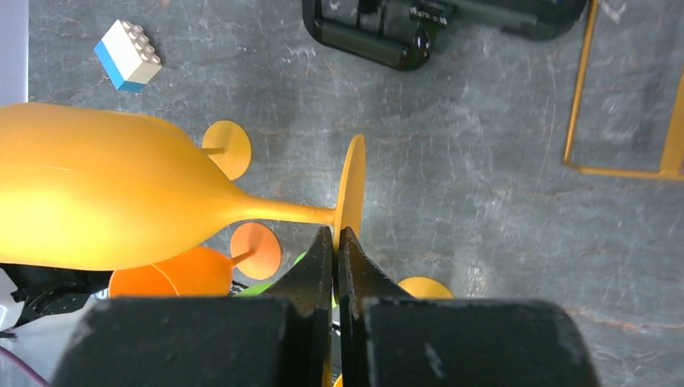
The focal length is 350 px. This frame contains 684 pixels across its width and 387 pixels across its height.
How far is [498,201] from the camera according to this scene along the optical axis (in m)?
0.339

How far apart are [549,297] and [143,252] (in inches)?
13.79

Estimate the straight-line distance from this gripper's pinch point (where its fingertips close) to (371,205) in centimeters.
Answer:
23.7

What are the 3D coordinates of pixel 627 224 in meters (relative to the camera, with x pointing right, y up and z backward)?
(0.254, -0.026, -0.306)

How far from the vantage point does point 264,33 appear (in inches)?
15.69

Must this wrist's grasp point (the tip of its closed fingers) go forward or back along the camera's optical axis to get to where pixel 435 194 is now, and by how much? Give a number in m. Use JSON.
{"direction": "forward", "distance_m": 0.209}

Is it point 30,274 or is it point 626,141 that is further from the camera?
point 30,274

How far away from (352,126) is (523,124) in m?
0.167

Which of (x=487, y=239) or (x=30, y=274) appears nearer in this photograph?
(x=487, y=239)

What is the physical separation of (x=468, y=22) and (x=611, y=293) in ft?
0.929

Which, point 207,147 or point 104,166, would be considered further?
point 207,147

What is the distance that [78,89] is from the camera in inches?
20.27

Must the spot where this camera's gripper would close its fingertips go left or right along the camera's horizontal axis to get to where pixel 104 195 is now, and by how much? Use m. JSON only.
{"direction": "left", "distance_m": 0.092}

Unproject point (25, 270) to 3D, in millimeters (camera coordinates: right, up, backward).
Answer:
(-361, -87, -396)

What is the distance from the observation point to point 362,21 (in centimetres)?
34.0

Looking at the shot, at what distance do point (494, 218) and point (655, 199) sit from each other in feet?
0.423

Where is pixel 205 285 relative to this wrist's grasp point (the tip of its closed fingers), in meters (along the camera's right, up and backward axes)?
(-0.118, -0.063, -0.159)

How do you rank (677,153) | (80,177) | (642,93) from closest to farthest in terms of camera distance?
(80,177)
(677,153)
(642,93)

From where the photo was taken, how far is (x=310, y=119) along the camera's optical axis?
0.395 metres

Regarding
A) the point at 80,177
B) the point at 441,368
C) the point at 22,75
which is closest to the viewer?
the point at 441,368

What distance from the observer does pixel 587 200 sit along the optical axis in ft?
1.027

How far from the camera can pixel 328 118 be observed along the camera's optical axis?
38.7cm

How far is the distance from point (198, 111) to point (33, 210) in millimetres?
336

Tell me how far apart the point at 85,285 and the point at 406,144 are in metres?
0.435

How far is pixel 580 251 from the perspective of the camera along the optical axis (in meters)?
0.321

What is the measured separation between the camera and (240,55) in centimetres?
41.3

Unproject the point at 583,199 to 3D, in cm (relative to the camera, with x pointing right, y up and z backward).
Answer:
(22.1, -0.4, -31.4)
